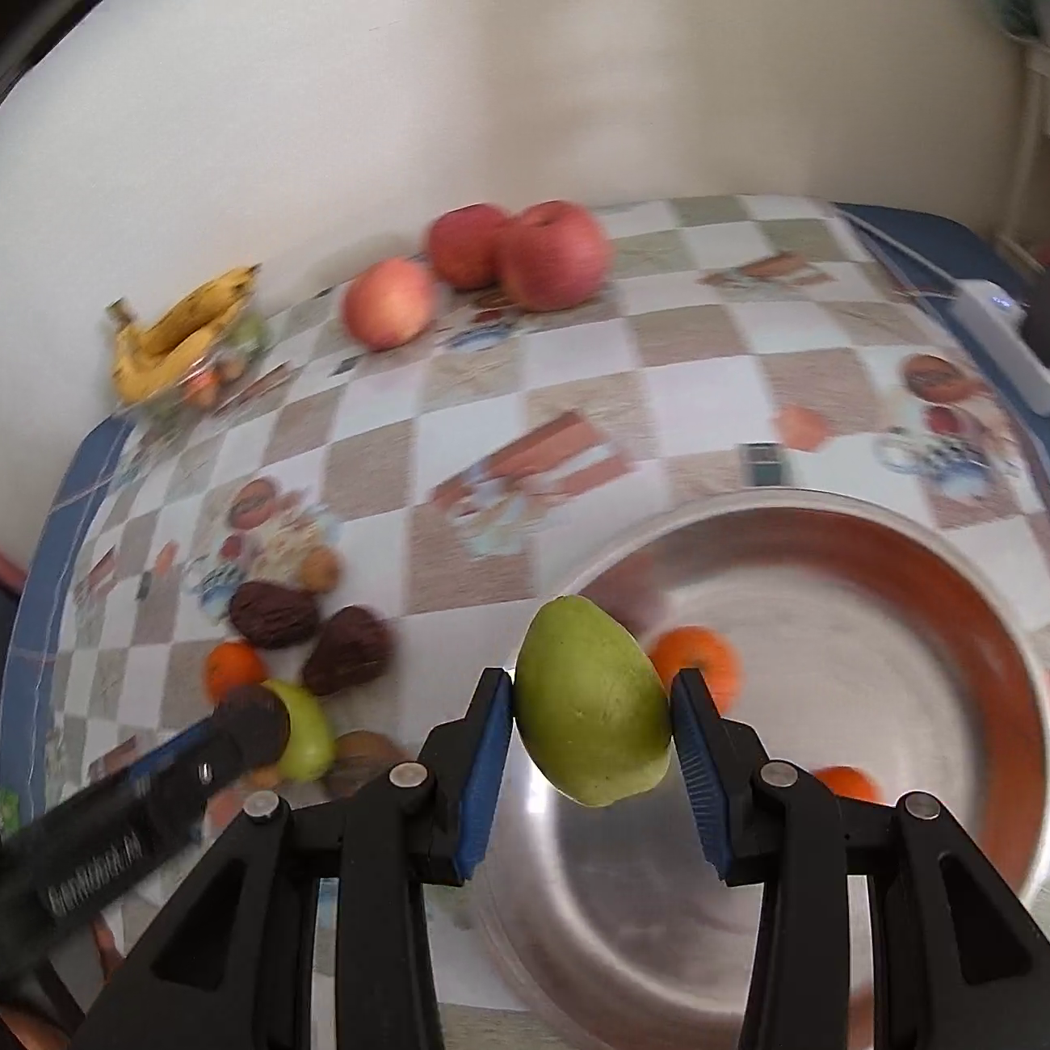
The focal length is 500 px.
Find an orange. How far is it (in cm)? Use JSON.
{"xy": [685, 647], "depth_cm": 17.0}
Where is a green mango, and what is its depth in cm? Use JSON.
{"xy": [590, 705], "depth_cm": 10.8}
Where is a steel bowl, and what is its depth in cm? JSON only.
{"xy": [882, 661], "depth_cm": 17.7}
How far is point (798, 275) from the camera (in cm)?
30.3
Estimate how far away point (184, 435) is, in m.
0.35
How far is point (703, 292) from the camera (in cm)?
29.9
